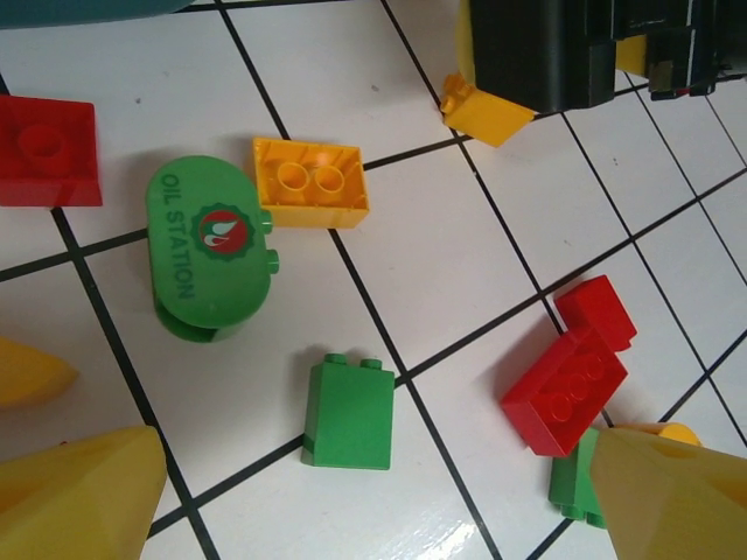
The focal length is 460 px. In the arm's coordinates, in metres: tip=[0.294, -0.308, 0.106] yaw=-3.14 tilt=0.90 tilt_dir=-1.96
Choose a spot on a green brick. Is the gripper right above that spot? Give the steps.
Green brick: pixel (350, 411)
Spot straight below the gripper: (267, 450)
Gap right in the image ~ 0.027 m
Gap up in the image ~ 0.015 m
Image right, in the arm's axes = (cos(yaw), sin(yaw)) = (cos(-3.14), sin(-3.14)) = (-1.000, -0.002)
Image up, in the arm's axes = (-sin(yaw), cos(yaw)) = (0.002, -1.000)
Move = gap right * image right + gap up * image up = 0.027 * (-1.000, -0.002) + 0.015 * (0.002, -1.000) = (-0.027, -0.015) m
Target = tip + move = (0.294, -0.308) + (-0.027, -0.015) = (0.267, -0.323) m
Distance to move = sqrt((-0.027)**2 + (-0.015)**2) = 0.031 m
Lined up (within 0.02 m)? 0.031 >= 0.02, so no
